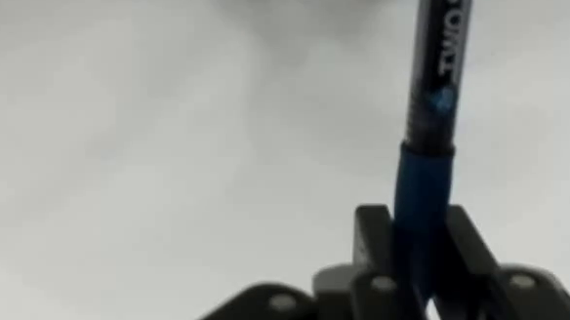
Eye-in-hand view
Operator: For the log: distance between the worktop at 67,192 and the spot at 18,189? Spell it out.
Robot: Two centimetres
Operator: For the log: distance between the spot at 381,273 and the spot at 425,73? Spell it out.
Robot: Four centimetres
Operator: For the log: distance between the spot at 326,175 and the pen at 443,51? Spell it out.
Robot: Sixteen centimetres
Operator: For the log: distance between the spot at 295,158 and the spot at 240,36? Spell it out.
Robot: Five centimetres
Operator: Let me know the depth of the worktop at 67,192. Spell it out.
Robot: Thirty centimetres
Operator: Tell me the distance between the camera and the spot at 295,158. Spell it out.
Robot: Twenty-nine centimetres
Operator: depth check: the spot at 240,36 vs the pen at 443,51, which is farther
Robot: The spot at 240,36
